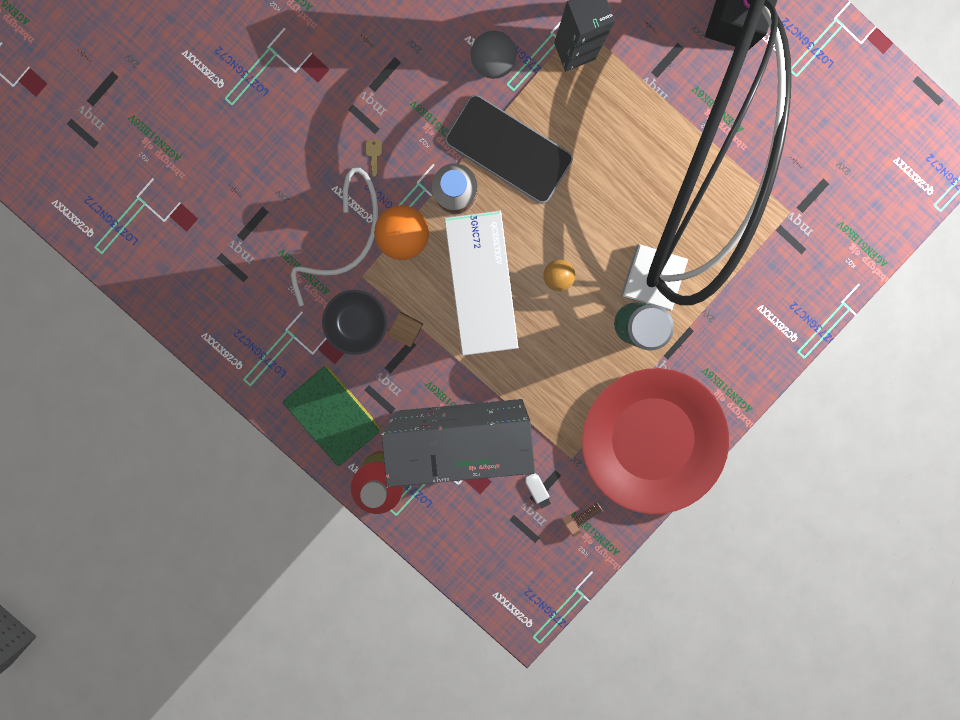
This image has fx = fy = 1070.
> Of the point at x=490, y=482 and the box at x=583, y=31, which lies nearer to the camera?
The box at x=583, y=31.
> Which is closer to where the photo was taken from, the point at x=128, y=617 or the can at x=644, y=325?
The can at x=644, y=325.
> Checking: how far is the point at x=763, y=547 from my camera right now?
7.5 feet.
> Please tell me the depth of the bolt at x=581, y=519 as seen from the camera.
4.4 feet.
